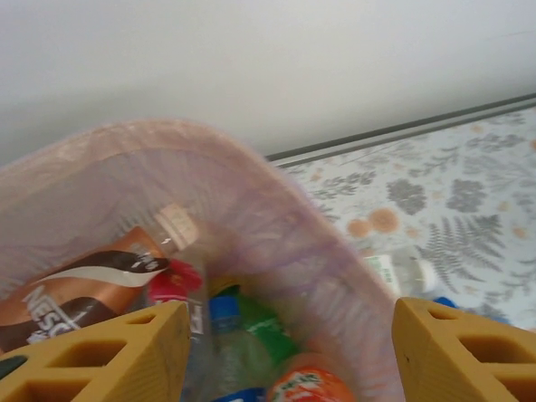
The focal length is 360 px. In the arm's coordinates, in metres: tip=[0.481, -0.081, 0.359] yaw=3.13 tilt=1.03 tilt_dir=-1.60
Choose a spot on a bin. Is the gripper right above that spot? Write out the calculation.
Bin: pixel (69, 196)
Going straight down, the gripper lands at: (287, 375)
Gap right in the image ≈ -0.135 m
Gap up in the image ≈ 0.094 m
Image right, in the arm's axes = (cos(yaw), sin(yaw)) = (cos(3.13), sin(3.13)) = (-1.000, 0.012)
Image up, in the arm's axes = (-sin(yaw), cos(yaw)) = (-0.012, -1.000)
Move = gap right * image right + gap up * image up = -0.135 * (-1.000, 0.012) + 0.094 * (-0.012, -1.000) = (0.134, -0.096) m
New position = tip + move = (0.481, -0.081) + (0.134, -0.096) = (0.615, -0.177) m
Distance to move = sqrt(0.134^2 + (-0.096)^2) = 0.165 m
Lined up (within 0.02 m)? 0.165 >= 0.02, so no
